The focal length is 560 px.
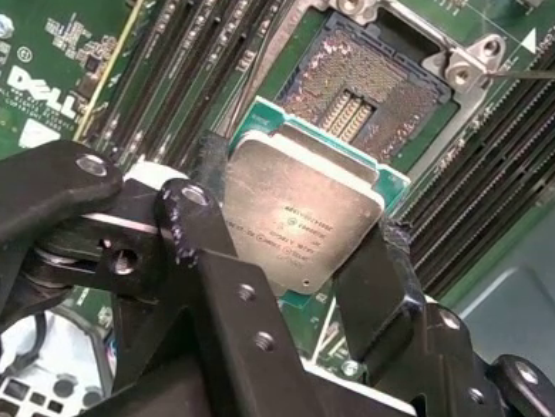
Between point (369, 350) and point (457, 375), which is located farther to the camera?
point (369, 350)

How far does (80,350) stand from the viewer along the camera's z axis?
28.1cm

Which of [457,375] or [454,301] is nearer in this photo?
[457,375]

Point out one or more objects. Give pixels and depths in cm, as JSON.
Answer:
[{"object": "cpu", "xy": [303, 217], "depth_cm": 14.6}]

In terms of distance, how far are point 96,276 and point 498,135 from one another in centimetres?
16.3

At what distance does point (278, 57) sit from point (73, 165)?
11.3 centimetres

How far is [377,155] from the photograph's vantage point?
0.707 ft

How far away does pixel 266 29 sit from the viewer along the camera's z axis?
195 millimetres

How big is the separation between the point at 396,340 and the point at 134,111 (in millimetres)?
132

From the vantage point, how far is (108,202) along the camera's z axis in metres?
0.105

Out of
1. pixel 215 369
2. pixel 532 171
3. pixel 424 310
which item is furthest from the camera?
pixel 532 171

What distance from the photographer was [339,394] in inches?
3.47

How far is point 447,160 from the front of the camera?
0.218m

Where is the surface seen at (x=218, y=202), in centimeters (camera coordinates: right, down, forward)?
(-1.2, -0.1, 11.7)

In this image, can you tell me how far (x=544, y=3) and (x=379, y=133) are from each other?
0.221 ft

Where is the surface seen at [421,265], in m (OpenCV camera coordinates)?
(0.060, 0.024, 0.238)

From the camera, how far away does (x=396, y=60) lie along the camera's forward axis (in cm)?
19.9

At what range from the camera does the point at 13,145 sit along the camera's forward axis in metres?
0.216
